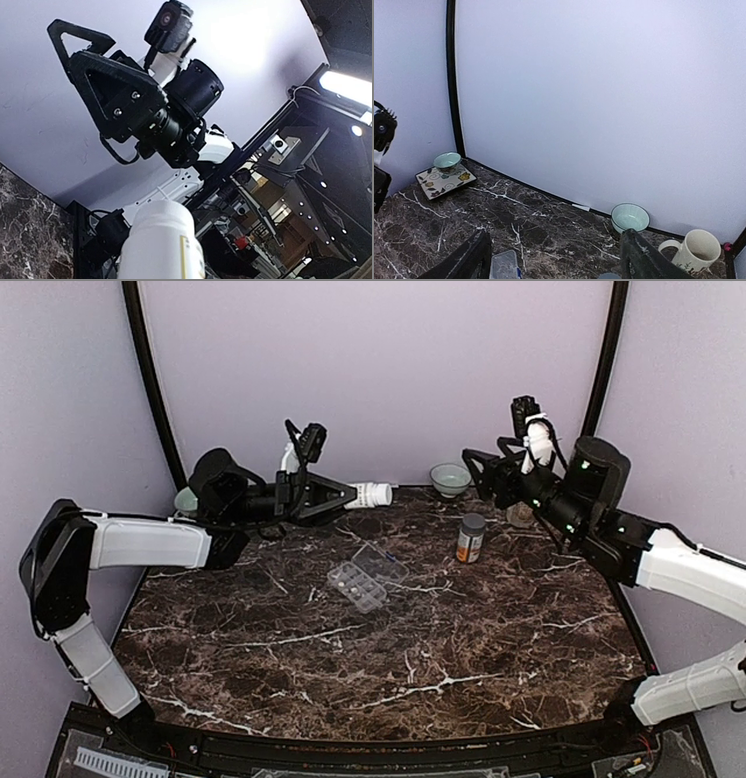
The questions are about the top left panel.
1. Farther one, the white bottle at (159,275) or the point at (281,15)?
the point at (281,15)
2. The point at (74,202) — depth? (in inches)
approx. 30 inches
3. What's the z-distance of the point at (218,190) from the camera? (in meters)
approx. 0.91 meters
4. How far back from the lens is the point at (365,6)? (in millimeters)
approx. 2398 millimeters
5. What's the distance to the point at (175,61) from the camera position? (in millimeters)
approx. 288 millimeters
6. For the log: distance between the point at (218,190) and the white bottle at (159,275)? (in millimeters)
approx. 844 millimeters
